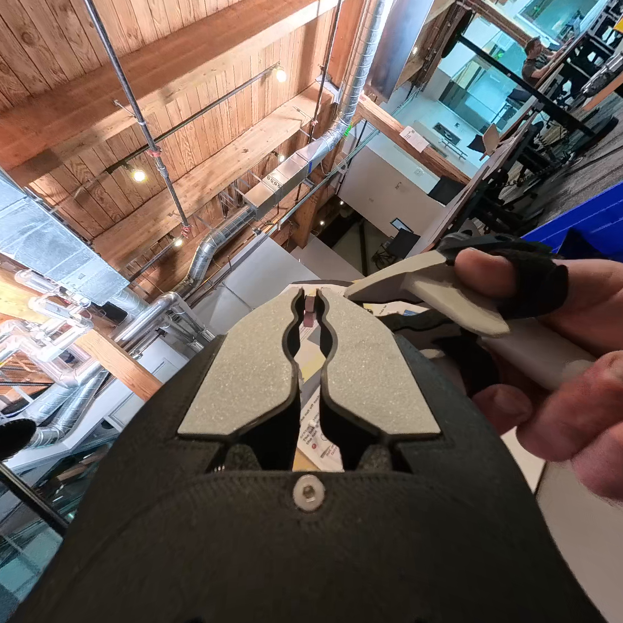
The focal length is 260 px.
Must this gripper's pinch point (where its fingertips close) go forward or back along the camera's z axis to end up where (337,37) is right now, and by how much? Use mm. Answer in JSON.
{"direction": "forward", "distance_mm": 3406}

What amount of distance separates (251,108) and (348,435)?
14.086ft

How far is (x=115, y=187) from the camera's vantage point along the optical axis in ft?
8.529

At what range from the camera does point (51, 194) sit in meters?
2.189

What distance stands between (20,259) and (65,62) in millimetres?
1376

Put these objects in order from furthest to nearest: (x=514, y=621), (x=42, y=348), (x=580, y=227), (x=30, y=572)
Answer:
(x=30, y=572), (x=42, y=348), (x=580, y=227), (x=514, y=621)

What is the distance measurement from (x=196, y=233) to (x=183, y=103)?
1.951 metres

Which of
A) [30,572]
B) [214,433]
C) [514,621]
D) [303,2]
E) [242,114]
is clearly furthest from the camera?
[30,572]

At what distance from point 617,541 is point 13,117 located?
2.965 meters

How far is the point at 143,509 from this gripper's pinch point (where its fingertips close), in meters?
0.110

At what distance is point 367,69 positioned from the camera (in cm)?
338.3

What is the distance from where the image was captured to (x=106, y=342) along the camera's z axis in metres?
2.456

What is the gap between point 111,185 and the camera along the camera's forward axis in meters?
2.548

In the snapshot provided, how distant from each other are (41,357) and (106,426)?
8.195 feet

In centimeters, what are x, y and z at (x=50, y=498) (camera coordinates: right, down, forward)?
(-369.2, 264.5, 370.2)

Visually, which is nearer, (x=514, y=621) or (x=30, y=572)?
(x=514, y=621)

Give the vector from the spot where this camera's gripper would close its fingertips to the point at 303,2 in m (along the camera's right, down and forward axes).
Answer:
(-0.077, -2.994, 2.395)

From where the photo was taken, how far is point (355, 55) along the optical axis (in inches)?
129.27

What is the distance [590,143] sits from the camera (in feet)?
9.165

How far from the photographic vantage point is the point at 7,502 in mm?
2866

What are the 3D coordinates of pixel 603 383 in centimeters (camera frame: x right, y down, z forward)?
(11.6, 2.9, 10.4)

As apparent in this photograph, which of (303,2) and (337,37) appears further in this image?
(337,37)

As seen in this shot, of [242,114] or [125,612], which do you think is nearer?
[125,612]

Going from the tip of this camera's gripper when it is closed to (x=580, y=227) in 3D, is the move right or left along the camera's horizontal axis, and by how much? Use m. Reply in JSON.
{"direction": "right", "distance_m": 0.460}

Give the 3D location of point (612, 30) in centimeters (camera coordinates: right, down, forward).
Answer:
(403.9, -376.5, 350.8)

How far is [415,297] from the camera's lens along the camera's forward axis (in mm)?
143

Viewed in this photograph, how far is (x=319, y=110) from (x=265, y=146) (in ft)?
4.262
